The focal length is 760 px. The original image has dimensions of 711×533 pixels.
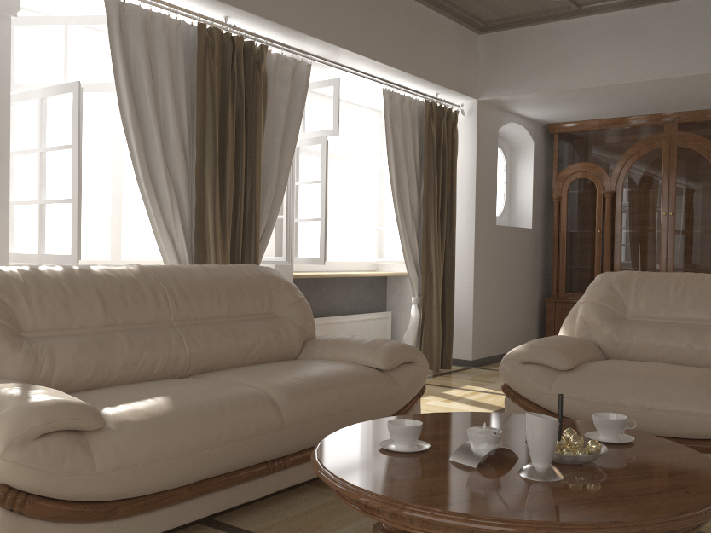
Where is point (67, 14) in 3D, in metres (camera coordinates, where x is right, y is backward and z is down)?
(-1.65, -4.36, -1.44)

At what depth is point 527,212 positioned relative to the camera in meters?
7.51

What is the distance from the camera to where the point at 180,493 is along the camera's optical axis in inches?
93.6

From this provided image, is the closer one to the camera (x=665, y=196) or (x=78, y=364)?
(x=78, y=364)

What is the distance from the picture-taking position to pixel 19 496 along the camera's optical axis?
1.95 meters

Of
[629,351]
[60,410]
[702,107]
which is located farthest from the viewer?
[702,107]

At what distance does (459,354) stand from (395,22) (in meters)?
2.84

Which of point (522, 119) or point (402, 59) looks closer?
point (402, 59)

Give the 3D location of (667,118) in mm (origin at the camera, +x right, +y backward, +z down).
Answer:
(2852, -6895, -1346)

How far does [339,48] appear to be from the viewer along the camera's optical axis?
494 centimetres

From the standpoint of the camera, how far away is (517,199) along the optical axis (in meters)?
7.57

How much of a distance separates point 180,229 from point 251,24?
1.32 metres

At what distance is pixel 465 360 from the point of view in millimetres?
6549

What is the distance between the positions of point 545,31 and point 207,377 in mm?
4440

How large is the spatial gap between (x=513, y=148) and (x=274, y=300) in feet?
15.2

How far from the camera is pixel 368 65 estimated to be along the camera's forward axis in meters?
5.37

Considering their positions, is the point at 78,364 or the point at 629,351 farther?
the point at 629,351

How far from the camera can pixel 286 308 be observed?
3647 millimetres

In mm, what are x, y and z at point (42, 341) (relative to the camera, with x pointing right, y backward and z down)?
(-1075, -2597, 257)

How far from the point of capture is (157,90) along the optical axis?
158 inches

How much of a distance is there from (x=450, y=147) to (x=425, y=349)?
5.57ft

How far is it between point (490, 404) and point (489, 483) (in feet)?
10.1

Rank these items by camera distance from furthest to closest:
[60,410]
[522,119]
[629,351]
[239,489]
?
[522,119] → [629,351] → [239,489] → [60,410]
